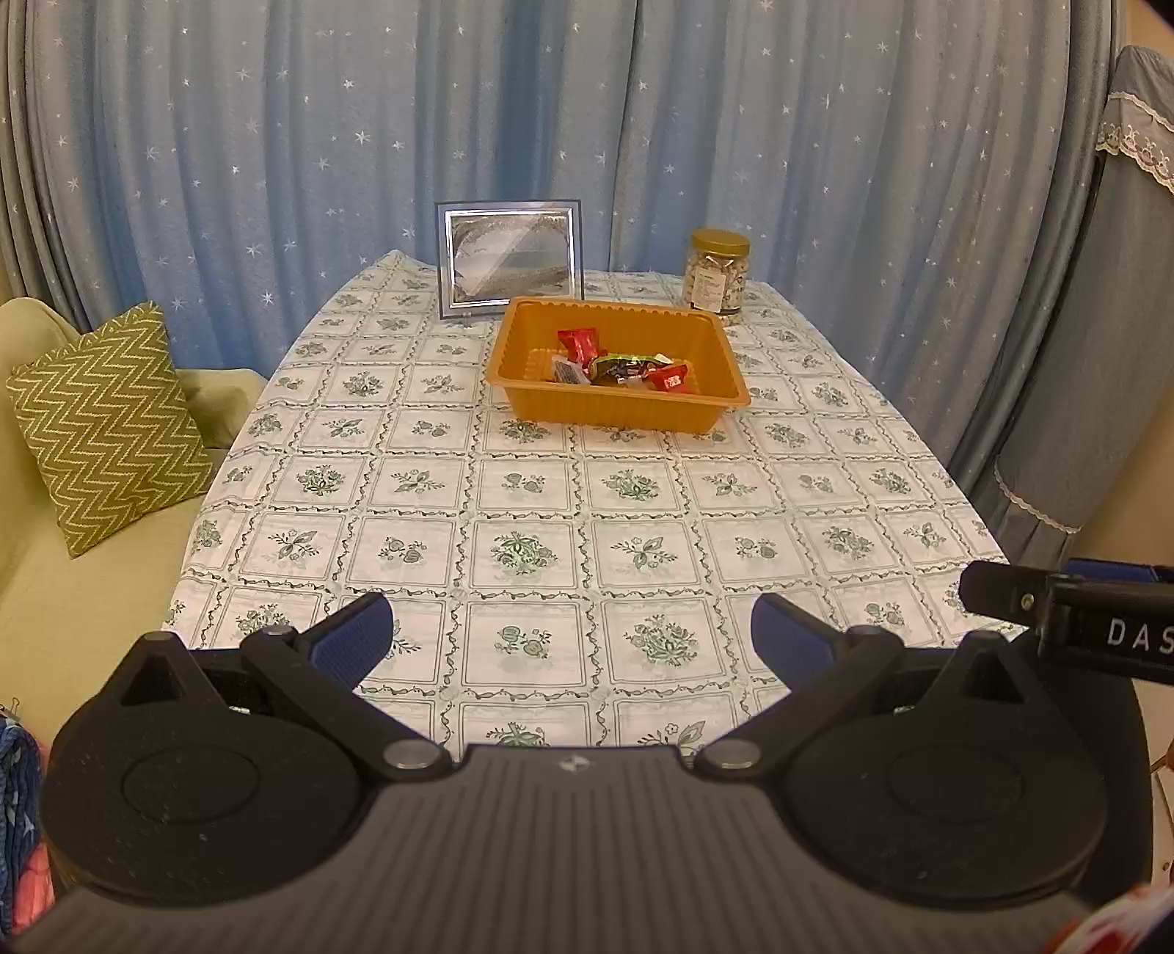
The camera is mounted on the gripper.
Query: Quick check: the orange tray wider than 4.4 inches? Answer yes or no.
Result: yes
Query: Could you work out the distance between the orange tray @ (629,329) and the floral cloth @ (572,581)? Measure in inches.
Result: 15.2
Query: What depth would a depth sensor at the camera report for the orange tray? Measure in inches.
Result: 27.3
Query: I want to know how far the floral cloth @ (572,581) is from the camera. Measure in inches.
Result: 16.7
